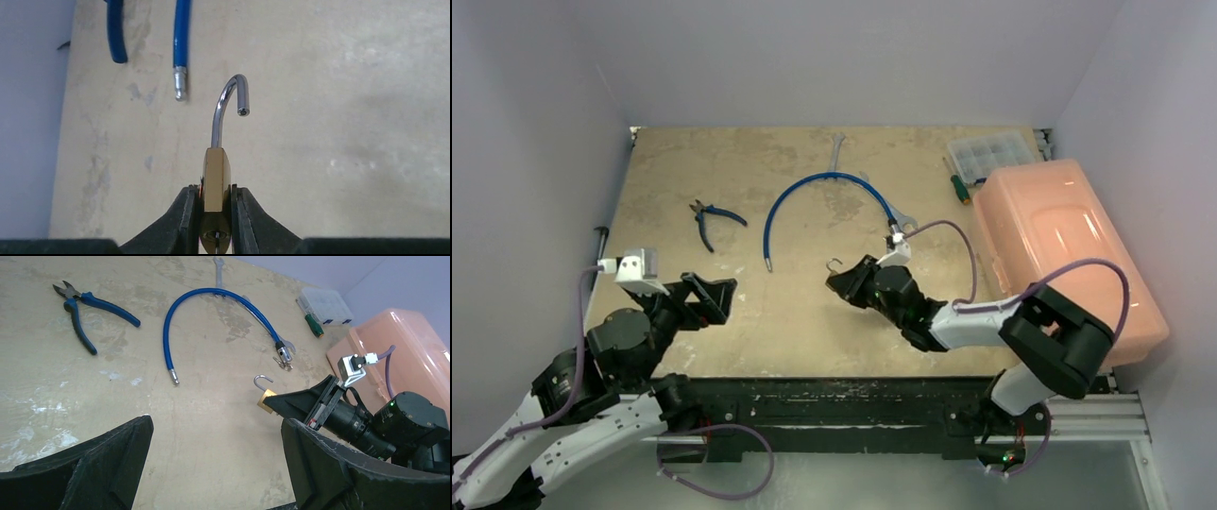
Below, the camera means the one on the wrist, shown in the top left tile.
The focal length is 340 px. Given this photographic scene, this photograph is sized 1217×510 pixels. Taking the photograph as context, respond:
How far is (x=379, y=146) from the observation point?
17.3 cm

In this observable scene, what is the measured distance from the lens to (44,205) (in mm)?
618

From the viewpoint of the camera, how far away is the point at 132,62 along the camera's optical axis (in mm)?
405

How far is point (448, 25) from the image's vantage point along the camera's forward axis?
6.13 inches

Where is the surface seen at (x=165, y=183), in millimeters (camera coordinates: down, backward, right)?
(54, -320, -57)

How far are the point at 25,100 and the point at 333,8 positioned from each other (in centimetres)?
57.7

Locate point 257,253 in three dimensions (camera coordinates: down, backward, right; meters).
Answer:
(0.028, -0.074, 0.007)

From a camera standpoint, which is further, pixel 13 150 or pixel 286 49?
pixel 13 150

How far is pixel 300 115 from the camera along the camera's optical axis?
212mm

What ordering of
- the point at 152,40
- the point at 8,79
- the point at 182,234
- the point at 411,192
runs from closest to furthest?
the point at 182,234
the point at 411,192
the point at 152,40
the point at 8,79

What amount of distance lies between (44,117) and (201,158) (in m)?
0.460

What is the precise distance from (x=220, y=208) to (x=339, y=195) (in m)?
0.093

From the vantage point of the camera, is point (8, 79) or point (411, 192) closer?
point (411, 192)

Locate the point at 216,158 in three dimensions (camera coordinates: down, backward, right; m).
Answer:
(0.013, -0.139, -0.003)

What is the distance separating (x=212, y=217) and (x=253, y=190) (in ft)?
0.384

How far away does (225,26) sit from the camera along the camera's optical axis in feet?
0.915

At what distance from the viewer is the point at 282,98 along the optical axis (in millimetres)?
224

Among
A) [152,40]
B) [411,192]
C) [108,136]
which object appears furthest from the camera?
[108,136]

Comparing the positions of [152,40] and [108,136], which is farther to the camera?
[108,136]

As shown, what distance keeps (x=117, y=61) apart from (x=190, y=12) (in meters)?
0.134

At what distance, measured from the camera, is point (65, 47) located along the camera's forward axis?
0.638 meters

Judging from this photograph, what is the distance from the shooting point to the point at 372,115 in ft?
0.583

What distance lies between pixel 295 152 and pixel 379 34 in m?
0.082
